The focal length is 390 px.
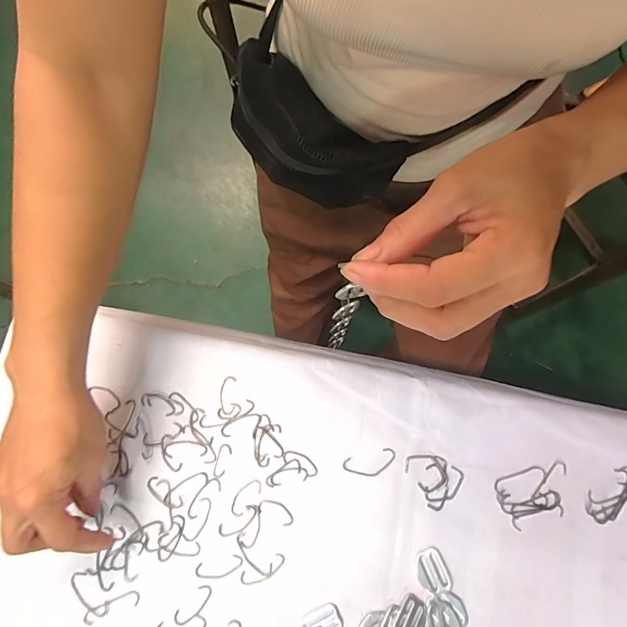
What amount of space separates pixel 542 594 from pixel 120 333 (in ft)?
1.384

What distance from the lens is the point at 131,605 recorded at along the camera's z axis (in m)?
0.316

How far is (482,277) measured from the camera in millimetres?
166

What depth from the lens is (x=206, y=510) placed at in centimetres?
33.3

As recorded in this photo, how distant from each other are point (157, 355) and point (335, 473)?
0.191 meters

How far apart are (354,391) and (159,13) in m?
0.309

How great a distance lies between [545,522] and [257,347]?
0.286 m

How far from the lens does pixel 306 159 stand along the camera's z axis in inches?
13.79

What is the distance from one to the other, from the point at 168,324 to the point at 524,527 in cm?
35.5

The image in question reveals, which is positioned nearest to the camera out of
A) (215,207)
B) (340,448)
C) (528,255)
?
(528,255)

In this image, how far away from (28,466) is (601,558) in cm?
43.8

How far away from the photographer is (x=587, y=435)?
1.111 feet

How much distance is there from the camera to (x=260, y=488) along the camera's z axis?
13.26 inches

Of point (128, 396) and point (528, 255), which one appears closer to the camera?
point (528, 255)

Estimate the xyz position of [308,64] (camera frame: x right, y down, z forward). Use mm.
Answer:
(-5, -226, 355)

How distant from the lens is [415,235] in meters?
0.188

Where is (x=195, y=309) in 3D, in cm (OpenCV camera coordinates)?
(-35.8, -1.3, 119.2)

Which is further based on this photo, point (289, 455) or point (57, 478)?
point (289, 455)

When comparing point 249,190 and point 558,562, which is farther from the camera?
point 249,190

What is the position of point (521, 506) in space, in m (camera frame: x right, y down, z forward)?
(0.175, 0.162, 0.331)

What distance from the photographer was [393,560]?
0.325 m

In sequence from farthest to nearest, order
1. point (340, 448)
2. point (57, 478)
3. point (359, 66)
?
point (340, 448), point (359, 66), point (57, 478)

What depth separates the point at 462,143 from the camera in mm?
365
